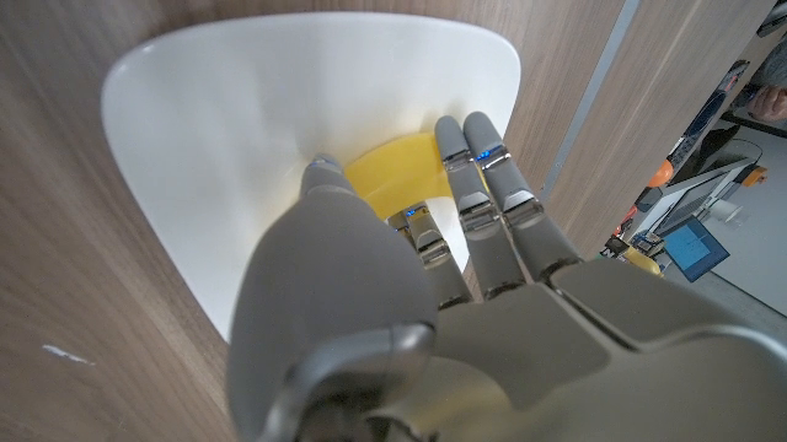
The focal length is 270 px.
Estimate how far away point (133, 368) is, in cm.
18.6
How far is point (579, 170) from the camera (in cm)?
31.1
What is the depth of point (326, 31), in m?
0.11
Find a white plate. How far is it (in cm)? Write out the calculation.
Location: (210, 135)
Edges: (147, 216), (451, 22)
Size in the image = √((451 − 147)² + (216 − 22)²) = 361 px
True size ≈ 16.1 cm
Depth = focal length × true size ÷ size in the image = 270 × 16.1 ÷ 361 = 12.0 cm
